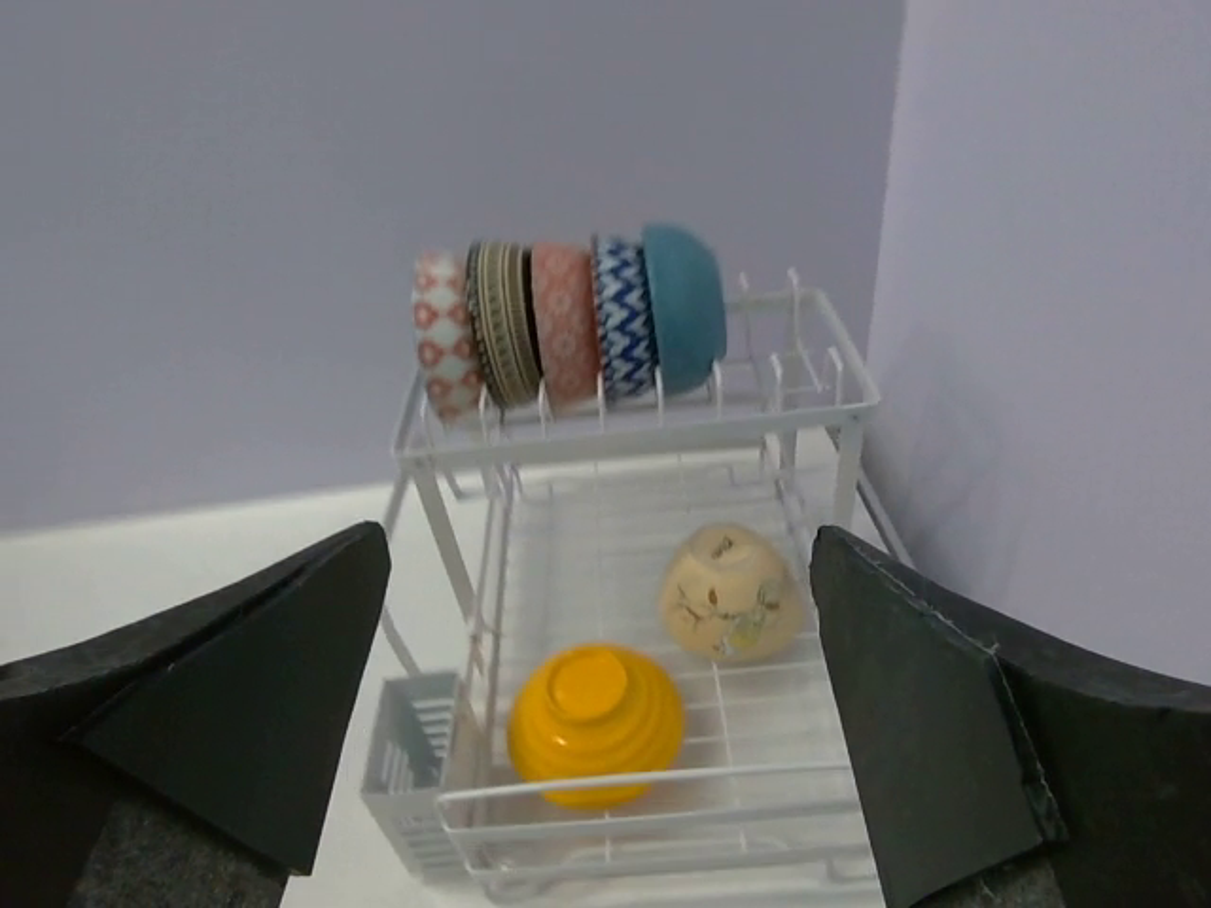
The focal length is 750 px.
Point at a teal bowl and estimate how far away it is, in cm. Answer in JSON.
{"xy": [685, 303], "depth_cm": 44.9}
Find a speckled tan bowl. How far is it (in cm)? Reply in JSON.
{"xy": [731, 591], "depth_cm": 54.6}
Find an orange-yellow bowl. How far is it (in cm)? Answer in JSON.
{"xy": [596, 723], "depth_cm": 48.2}
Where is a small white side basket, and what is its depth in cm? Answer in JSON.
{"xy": [413, 748], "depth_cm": 49.6}
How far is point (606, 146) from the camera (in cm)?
64.0
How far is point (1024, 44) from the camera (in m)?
0.46
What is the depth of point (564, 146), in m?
0.64
